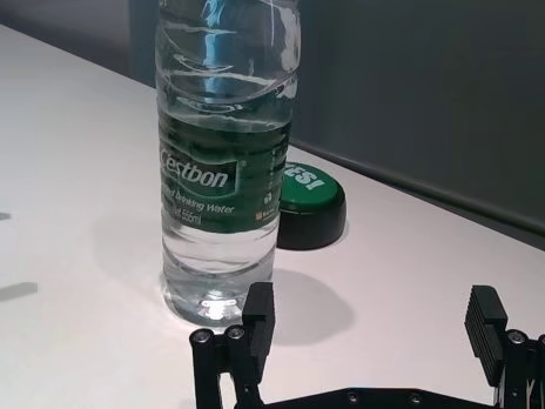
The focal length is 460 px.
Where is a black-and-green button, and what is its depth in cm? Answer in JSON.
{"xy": [313, 200], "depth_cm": 33.2}
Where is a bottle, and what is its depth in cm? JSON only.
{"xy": [227, 35], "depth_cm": 17.3}
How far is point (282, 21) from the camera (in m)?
0.181
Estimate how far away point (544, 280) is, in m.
0.373
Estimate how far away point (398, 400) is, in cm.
11.3
